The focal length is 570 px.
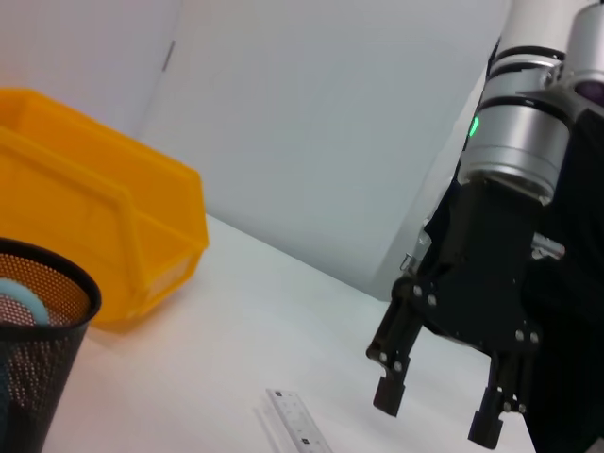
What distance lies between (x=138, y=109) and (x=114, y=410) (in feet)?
1.666

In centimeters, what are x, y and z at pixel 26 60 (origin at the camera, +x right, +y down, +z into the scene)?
(-24.4, -15.3, 52.8)

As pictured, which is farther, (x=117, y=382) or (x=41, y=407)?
(x=117, y=382)

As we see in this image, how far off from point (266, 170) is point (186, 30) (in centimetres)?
21.5

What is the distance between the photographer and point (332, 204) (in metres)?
0.818

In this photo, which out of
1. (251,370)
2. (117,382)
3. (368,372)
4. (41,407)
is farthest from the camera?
(368,372)

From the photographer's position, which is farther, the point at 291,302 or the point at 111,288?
the point at 291,302

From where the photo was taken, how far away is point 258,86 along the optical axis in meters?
0.789

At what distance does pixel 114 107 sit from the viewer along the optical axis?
0.720 meters

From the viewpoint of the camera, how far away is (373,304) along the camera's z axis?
76.7 centimetres

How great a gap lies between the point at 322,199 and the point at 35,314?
59.7 centimetres

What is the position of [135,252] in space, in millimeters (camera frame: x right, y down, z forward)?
(-114, 17, 410)

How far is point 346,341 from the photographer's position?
622 millimetres

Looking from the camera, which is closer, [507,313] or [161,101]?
[507,313]

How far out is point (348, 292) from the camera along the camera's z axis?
0.769 m

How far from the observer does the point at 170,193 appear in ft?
1.730

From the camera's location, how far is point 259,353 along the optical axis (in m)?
0.517

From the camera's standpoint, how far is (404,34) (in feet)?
2.483

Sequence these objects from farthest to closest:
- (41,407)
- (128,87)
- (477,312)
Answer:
(128,87) → (477,312) → (41,407)

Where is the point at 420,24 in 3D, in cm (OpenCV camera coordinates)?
(16.2, -26.6, 75.2)

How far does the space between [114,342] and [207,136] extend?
431 mm

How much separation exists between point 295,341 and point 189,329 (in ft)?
0.386

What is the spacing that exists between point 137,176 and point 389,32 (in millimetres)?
409
